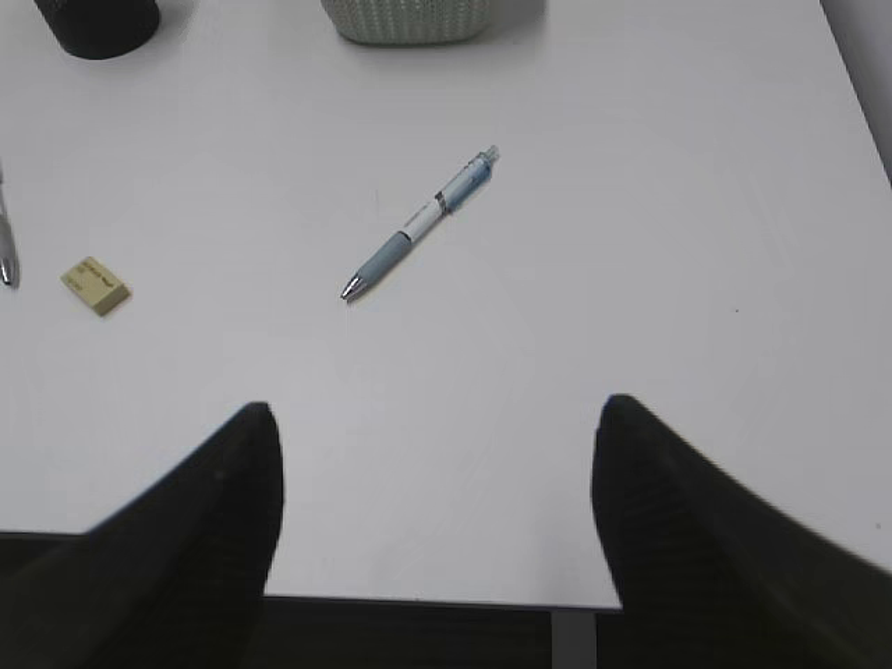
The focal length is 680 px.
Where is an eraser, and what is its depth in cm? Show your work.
Pixel: (98, 286)
Endpoints: (75, 266), (116, 304)
Size in pixels = sqrt((116 - 75)**2 + (304 - 266)**2) = 56 px
Real size ~ 3.3 cm
Distance from the camera = focal length * real size / size in pixels = 680 * 3.3 / 56 = 40.1 cm
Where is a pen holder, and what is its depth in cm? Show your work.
Pixel: (367, 21)
Endpoints: (333, 22), (488, 22)
Size in pixels = 488 - 333 = 155 px
Real size ~ 11.0 cm
Distance from the camera = focal length * real size / size in pixels = 680 * 11.0 / 155 = 48.3 cm
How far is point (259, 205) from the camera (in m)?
0.43
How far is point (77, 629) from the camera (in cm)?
6.0
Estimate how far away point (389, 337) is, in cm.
37.7
